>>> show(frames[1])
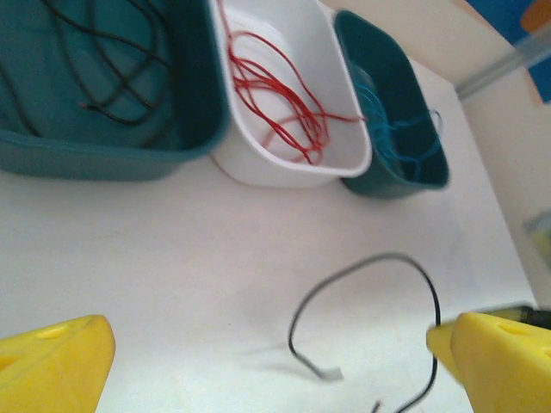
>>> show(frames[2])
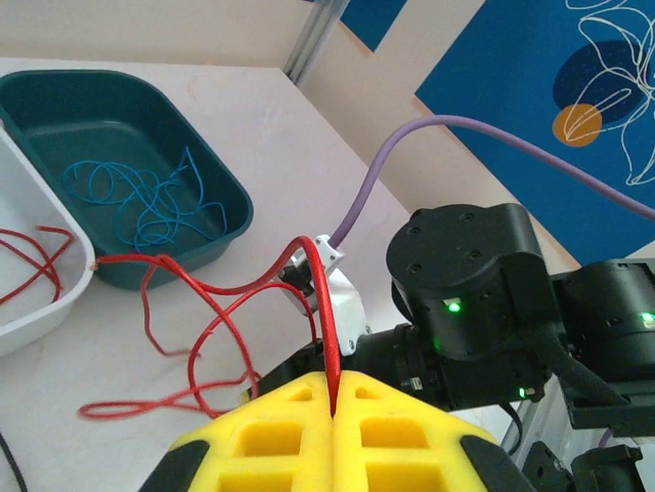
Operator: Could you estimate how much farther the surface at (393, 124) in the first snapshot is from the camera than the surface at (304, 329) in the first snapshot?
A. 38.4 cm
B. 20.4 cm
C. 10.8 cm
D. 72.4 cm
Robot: B
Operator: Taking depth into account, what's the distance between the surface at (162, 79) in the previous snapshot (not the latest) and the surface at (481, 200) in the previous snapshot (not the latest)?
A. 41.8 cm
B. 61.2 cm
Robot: B
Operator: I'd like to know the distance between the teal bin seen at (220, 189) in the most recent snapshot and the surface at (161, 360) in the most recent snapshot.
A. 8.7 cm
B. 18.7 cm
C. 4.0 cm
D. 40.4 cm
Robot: B
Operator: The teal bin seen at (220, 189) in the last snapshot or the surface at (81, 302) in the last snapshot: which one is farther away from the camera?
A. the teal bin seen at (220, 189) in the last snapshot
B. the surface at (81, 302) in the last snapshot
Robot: A
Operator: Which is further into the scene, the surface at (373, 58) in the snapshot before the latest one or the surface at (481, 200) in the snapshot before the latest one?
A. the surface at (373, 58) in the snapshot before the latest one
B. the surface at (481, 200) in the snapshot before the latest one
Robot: B
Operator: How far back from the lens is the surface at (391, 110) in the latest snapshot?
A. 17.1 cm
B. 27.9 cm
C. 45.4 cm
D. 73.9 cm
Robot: D
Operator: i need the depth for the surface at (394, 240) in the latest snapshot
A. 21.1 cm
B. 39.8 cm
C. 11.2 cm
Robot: A
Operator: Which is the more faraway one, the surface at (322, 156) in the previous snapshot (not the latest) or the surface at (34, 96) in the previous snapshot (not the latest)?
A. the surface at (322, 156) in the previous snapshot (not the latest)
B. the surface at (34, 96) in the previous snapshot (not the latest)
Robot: A
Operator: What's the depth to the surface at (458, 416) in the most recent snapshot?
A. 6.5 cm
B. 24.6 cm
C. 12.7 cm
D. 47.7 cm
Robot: D
